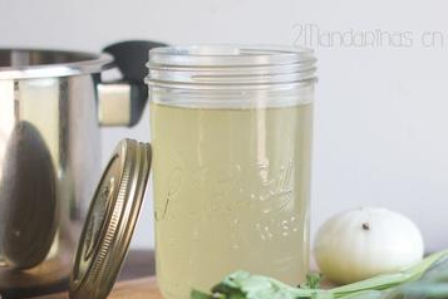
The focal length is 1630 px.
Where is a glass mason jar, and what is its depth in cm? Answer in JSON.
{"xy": [230, 163], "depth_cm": 103.4}
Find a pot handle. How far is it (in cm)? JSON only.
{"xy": [128, 88], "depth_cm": 114.7}
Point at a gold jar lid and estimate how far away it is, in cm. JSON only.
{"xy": [109, 224], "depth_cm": 103.9}
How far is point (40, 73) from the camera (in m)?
1.068
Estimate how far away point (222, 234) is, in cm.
104.4
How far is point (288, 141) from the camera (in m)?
1.047
